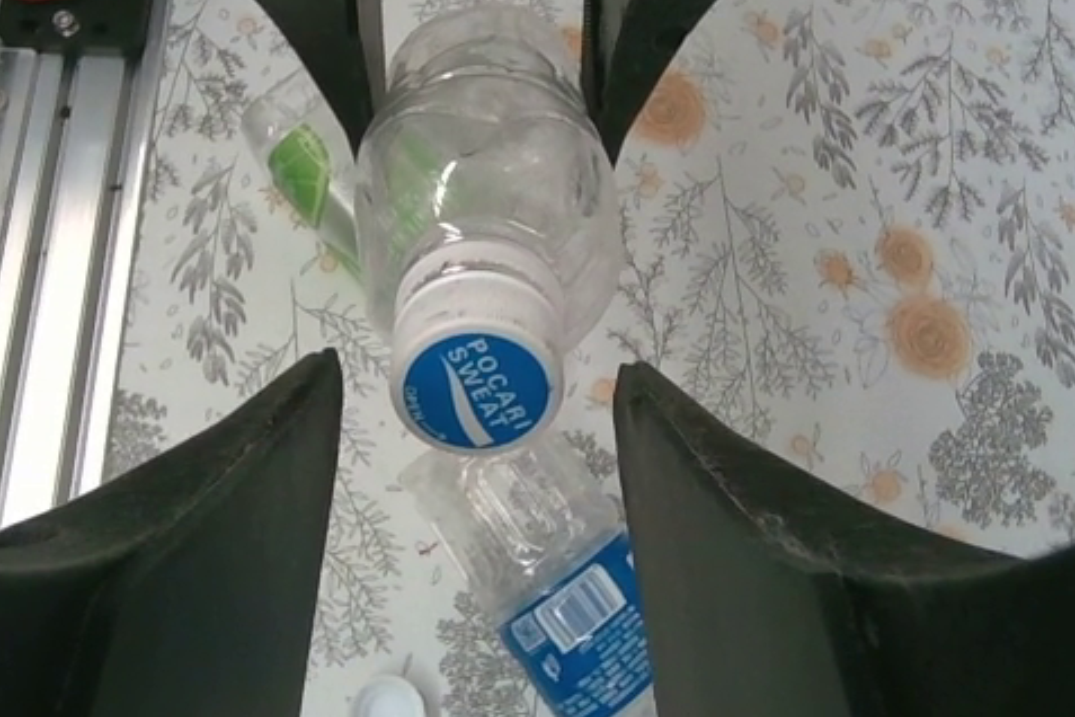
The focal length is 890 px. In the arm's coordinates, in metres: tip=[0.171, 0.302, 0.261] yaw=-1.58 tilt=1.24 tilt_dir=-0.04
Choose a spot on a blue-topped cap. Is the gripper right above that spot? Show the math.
Blue-topped cap: at (478, 384)
Going straight down, the gripper lands at: (476, 380)
Gap right in the image: about 0.000 m
Gap up in the image: about -0.001 m
Image right, in the arm's axes = (cos(yaw), sin(yaw)) = (cos(-1.58), sin(-1.58)) = (-0.009, -1.000)
Image up, in the arm's axes = (-sin(yaw), cos(yaw)) = (1.000, -0.009)
Move = gap right * image right + gap up * image up = 0.000 * (-0.009, -1.000) + (-0.001) * (1.000, -0.009) = (-0.001, 0.000) m
Target = tip + move = (0.171, 0.302) + (-0.001, 0.000) = (0.170, 0.302) m
Distance to move = sqrt((-0.001)^2 + 0.000^2) = 0.001 m
Lined up (within 0.02 m)? 0.001 < 0.02, so yes
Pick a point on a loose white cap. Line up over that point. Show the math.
Loose white cap: at (386, 715)
Going straight down, the gripper lands at: (476, 380)
Gap right in the image: about -0.012 m
Gap up in the image: about -0.077 m
Image right, in the arm's axes = (cos(yaw), sin(yaw)) = (cos(-1.58), sin(-1.58)) = (-0.009, -1.000)
Image up, in the arm's axes = (-sin(yaw), cos(yaw)) = (1.000, -0.009)
Move = gap right * image right + gap up * image up = -0.012 * (-0.009, -1.000) + (-0.077) * (1.000, -0.009) = (-0.077, 0.013) m
Target = tip + move = (0.171, 0.302) + (-0.077, 0.013) = (0.094, 0.315) m
Distance to move = sqrt((-0.077)^2 + 0.013^2) = 0.078 m
Lined up before the move (within 0.02 m)? 0.078 >= 0.02, so no
